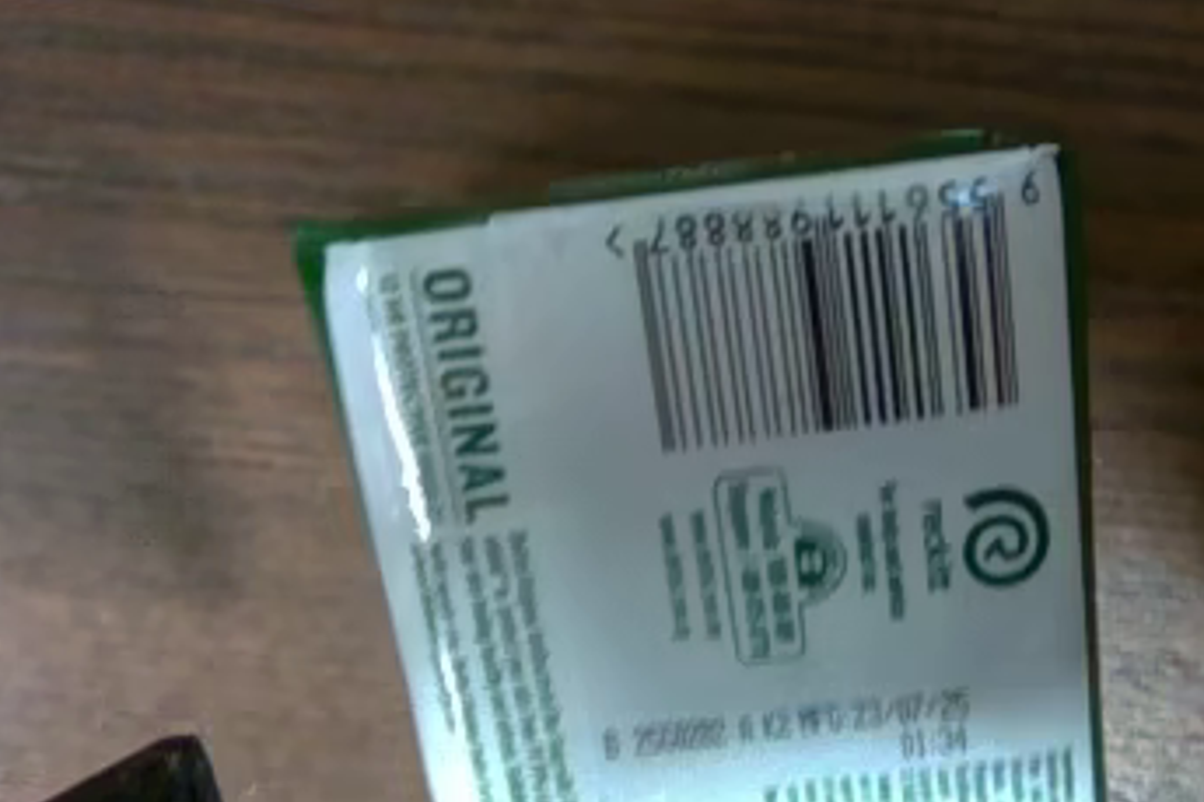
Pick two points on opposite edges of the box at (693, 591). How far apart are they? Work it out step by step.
Real size ≈ 5.2 cm
Edge pixels: (388, 606), (1087, 572)
Size in the image = √((1087 - 388)² + (606 - 572)²) = 700 px
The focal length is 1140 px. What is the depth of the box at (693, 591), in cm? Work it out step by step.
Depth = focal length × real size / size in the image = 1140 × 5.2 / 700 = 8.5 cm
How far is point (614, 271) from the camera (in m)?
0.077
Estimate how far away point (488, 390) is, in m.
0.079
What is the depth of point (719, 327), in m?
0.078
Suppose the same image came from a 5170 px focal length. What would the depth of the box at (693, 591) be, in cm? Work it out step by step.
Depth = focal length × real size / size in the image = 5170 × 5.2 / 700 = 38.4 cm
